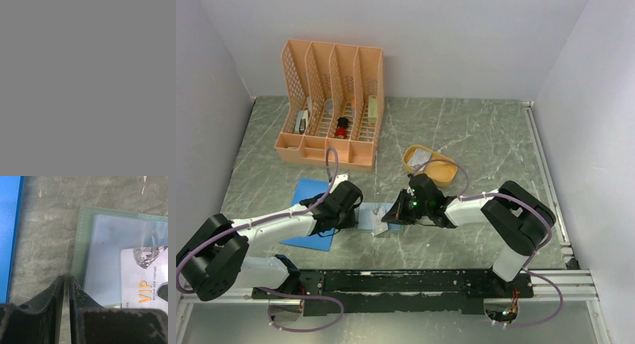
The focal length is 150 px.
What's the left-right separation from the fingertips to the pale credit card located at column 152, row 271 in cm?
right 8.6
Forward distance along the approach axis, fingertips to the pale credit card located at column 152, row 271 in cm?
0.7
